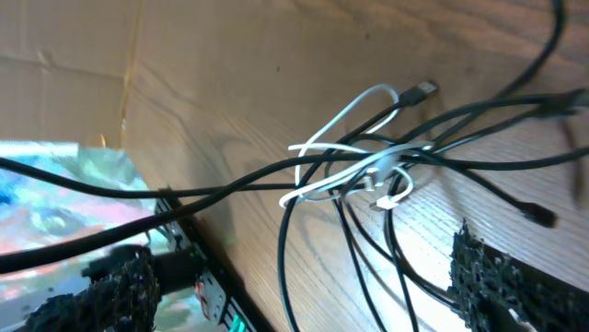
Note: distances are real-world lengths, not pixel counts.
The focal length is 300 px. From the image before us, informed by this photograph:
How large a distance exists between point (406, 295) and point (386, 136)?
0.143 meters

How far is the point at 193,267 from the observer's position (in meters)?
0.470

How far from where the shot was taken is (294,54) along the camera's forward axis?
0.359 metres

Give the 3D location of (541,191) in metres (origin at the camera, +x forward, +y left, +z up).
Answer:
(0.197, -0.166, -0.018)

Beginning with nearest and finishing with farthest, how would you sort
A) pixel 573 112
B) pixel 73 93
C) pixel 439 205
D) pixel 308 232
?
pixel 573 112
pixel 439 205
pixel 308 232
pixel 73 93

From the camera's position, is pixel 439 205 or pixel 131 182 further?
pixel 131 182

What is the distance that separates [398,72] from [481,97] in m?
0.073

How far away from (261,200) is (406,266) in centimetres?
20.6

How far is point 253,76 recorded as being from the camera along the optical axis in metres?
0.416

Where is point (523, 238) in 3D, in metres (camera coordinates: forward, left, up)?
(0.204, -0.160, -0.051)

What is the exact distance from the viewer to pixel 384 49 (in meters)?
0.277

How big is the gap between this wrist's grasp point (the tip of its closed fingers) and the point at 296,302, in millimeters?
299

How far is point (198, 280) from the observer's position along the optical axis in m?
0.470

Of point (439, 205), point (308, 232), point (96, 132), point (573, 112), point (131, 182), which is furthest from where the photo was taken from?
point (131, 182)

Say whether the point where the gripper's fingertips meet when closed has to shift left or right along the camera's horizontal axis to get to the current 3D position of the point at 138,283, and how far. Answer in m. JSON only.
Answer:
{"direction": "left", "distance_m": 0.046}

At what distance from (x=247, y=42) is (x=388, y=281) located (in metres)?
0.354

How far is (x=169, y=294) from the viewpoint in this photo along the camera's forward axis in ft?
1.449

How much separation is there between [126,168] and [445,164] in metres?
0.937

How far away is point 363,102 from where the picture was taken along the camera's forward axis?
0.960 feet

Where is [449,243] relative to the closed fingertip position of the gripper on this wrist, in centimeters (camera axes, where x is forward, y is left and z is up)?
(14.4, -12.7, -2.9)

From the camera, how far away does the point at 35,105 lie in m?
0.711

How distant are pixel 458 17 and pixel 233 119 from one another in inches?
12.42

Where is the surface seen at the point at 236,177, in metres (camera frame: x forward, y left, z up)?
(0.449, 0.082, -0.020)

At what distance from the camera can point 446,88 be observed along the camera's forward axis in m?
0.238

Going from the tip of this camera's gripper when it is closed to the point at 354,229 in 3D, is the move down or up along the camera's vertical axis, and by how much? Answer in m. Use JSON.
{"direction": "down", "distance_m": 0.031}

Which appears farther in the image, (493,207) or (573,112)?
(493,207)

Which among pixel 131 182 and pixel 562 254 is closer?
pixel 562 254
